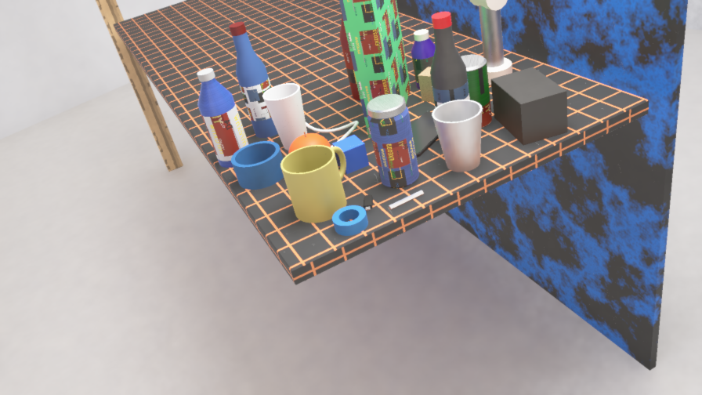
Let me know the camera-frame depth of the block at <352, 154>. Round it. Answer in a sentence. In this image, the depth of the block at <352, 154> is roughly 109 centimetres.
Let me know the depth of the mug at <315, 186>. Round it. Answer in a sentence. In this image, the depth of the mug at <315, 186> is roughly 96 centimetres.
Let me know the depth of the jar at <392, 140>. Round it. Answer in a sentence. In this image, the depth of the jar at <392, 140> is roughly 97 centimetres.
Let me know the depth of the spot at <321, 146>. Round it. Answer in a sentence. In this image, the depth of the spot at <321, 146> is roughly 101 centimetres.
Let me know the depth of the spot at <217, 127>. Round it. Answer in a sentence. In this image, the depth of the spot at <217, 127> is roughly 116 centimetres.
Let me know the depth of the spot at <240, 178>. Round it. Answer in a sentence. In this image, the depth of the spot at <240, 178> is roughly 112 centimetres.
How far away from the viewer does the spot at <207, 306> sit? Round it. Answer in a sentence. The distance between the camera and the spot at <207, 306> comes out to 204 centimetres.
